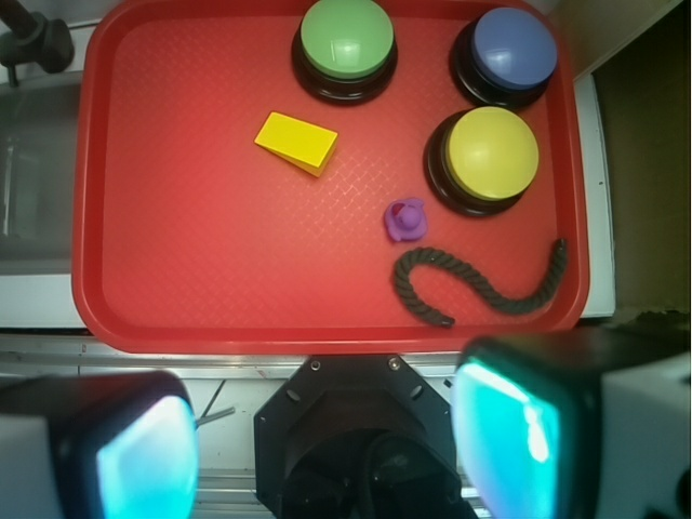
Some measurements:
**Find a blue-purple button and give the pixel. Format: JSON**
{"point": [514, 53]}

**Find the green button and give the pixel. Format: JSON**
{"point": [346, 41]}

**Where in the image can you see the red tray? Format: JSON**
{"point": [173, 239]}

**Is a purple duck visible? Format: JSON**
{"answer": true}

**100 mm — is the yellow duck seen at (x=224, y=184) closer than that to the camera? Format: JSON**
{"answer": null}

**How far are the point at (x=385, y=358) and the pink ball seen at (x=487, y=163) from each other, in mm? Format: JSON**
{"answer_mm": null}

